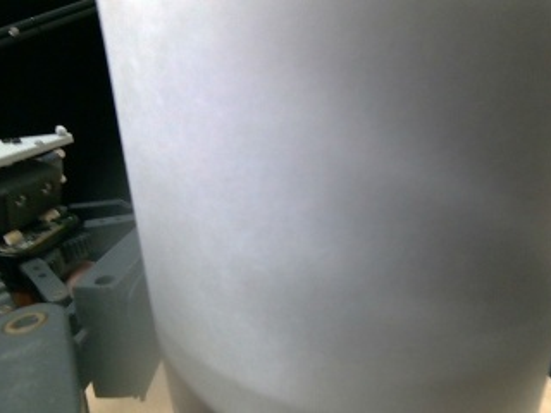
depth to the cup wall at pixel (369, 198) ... 43 millimetres
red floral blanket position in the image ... no red floral blanket in view
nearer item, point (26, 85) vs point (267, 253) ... point (267, 253)
